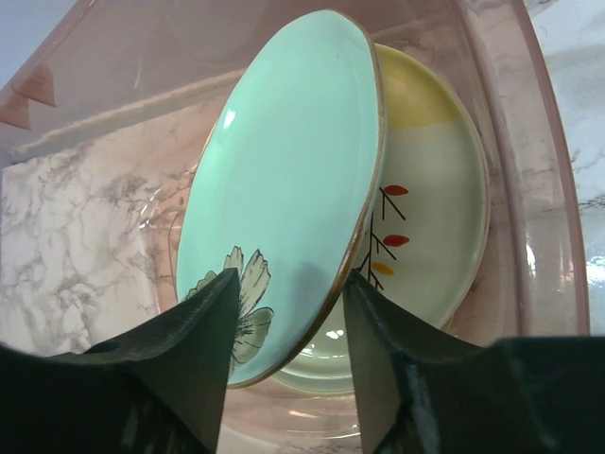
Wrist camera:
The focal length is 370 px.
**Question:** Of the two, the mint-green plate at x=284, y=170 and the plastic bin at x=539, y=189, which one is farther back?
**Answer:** the plastic bin

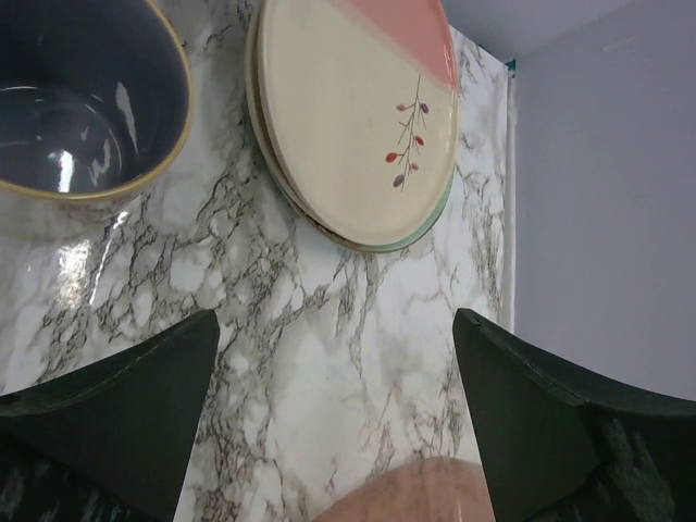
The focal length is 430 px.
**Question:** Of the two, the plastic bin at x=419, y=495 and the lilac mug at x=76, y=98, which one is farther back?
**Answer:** the plastic bin

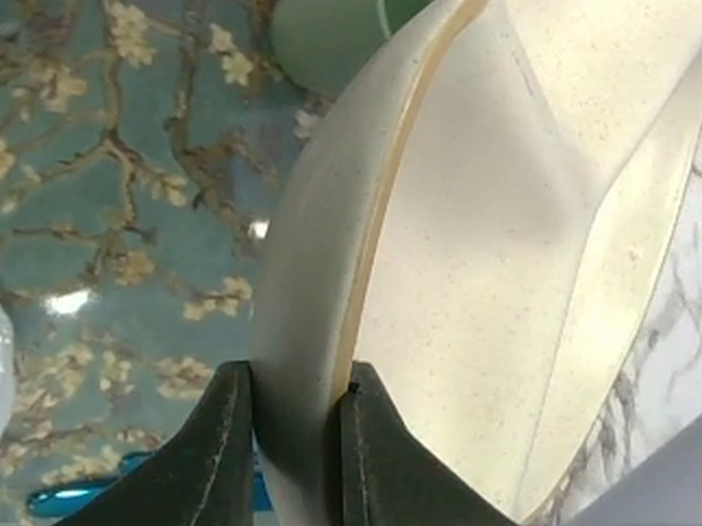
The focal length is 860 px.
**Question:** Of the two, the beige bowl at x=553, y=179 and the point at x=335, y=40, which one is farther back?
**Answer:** the point at x=335, y=40

